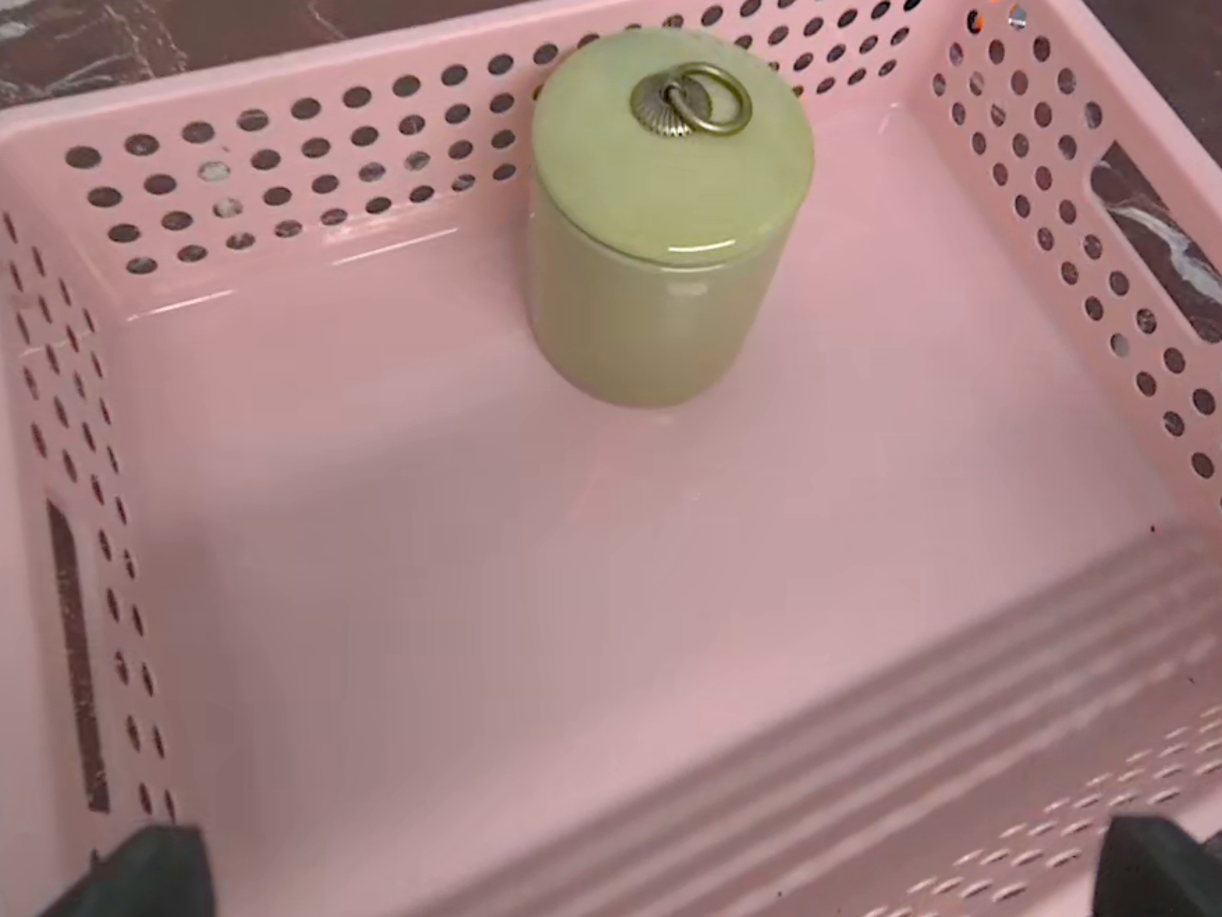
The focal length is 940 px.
The tea canister appears at a camera distance of 248 millimetres.
Side to side, the width of the tea canister is about 70 millimetres.
The physical length of the tea canister comes to roughly 109 millimetres.
From the lens, the pink basket is about 266 millimetres away.
